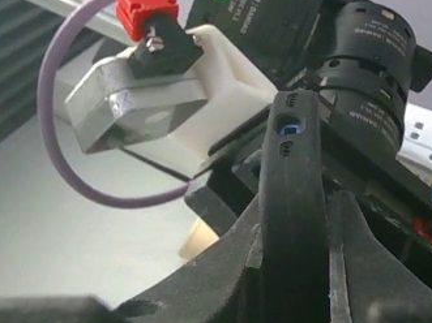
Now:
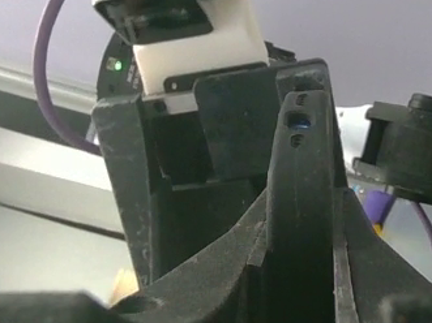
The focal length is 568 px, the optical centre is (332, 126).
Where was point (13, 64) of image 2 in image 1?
hidden
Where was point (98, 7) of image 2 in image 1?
moved
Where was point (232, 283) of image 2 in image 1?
on the gripper
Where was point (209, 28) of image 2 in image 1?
moved
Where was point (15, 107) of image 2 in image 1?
hidden
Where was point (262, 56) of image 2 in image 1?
moved
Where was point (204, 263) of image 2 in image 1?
on the gripper
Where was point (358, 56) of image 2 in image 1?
out of view
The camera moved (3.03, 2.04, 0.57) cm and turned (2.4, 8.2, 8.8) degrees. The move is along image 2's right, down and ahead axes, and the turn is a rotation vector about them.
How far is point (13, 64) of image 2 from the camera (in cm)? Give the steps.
In image 1: hidden, so can't triangulate
Depth ≈ 81.9 cm
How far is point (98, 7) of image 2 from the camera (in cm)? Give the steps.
In image 1: it moved, so can't triangulate
Depth ≈ 22.8 cm
